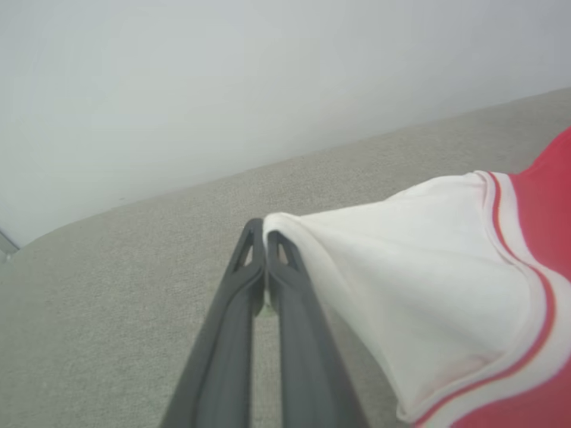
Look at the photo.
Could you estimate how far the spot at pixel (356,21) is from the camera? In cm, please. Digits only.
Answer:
47.1
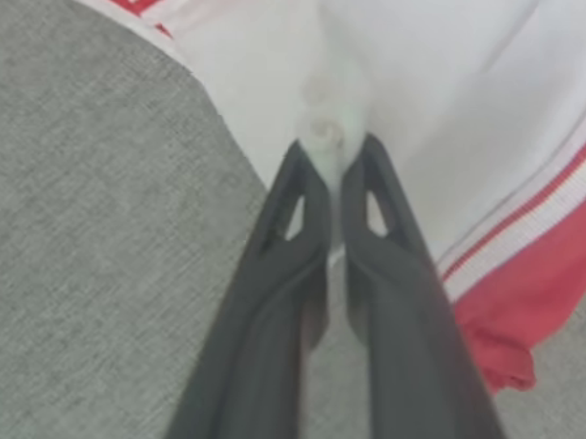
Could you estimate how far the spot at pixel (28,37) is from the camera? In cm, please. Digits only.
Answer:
18.7
